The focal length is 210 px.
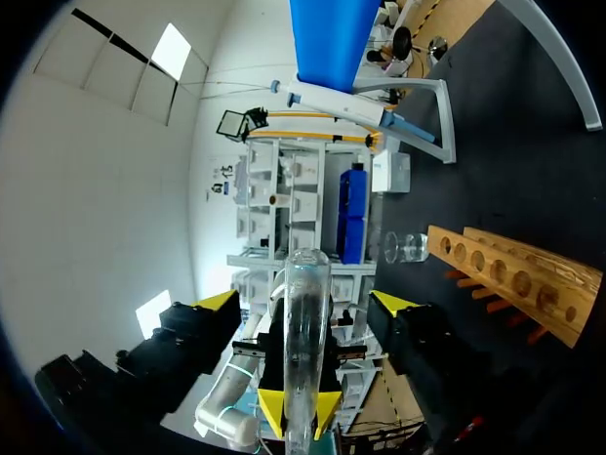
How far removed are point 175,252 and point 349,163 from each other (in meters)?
2.366

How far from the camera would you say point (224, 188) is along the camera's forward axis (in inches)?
93.17

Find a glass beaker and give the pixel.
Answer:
[407, 249]

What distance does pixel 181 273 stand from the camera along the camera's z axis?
230.8 cm

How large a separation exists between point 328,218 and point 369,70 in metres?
2.021

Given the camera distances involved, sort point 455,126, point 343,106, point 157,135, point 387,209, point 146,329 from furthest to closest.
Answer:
point 157,135
point 146,329
point 387,209
point 455,126
point 343,106

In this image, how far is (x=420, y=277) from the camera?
39.1 cm

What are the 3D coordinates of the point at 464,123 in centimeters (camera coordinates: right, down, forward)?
(26.1, -16.6, 22.4)

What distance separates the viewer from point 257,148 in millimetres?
1769

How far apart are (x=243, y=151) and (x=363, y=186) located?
4.837 ft

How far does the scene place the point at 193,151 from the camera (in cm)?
232.1

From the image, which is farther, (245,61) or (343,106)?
(245,61)

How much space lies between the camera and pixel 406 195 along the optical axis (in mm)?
481

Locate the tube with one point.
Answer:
[303, 324]

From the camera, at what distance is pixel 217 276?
2544mm

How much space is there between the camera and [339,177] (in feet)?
7.481

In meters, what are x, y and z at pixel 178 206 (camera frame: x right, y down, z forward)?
(-1.543, -0.248, 2.202)

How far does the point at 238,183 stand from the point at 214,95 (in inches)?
53.02

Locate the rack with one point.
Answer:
(515, 276)

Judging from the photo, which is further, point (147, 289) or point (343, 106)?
point (147, 289)
